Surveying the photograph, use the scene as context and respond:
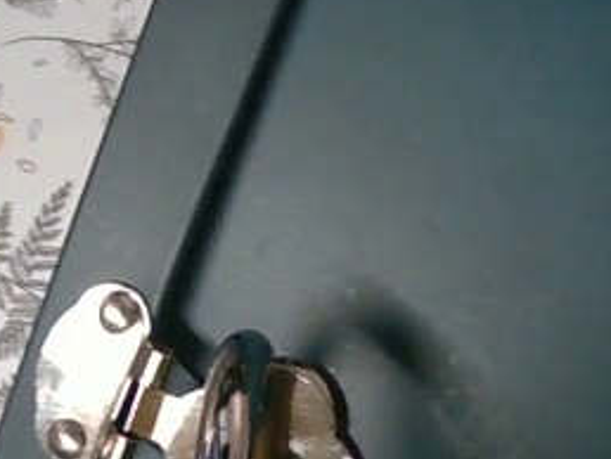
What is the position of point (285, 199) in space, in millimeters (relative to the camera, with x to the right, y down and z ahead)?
(-2, -3, 103)

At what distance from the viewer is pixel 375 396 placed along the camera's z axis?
0.326 ft

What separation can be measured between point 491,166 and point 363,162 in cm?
1.4

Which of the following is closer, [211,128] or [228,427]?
[228,427]

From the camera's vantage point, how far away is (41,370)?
10.4cm

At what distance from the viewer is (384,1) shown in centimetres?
10.4

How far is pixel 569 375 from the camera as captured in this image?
0.314ft

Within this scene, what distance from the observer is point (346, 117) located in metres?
0.10

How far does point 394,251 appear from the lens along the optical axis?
10.0cm

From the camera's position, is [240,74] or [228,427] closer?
[228,427]

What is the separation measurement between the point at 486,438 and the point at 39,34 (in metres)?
0.25

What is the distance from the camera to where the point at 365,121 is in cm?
10.3

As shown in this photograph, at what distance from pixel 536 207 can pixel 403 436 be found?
0.03 m

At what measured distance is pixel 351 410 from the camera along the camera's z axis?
0.326ft

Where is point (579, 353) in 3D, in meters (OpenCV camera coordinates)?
(0.029, 0.013, 0.096)

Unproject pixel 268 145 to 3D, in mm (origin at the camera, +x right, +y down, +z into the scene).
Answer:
(-4, -9, 104)

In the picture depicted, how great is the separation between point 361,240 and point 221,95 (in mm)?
23

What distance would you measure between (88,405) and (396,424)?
34 mm

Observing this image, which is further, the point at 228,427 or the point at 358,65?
the point at 358,65

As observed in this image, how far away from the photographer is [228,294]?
0.337 ft

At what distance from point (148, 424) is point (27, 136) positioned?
0.21 metres
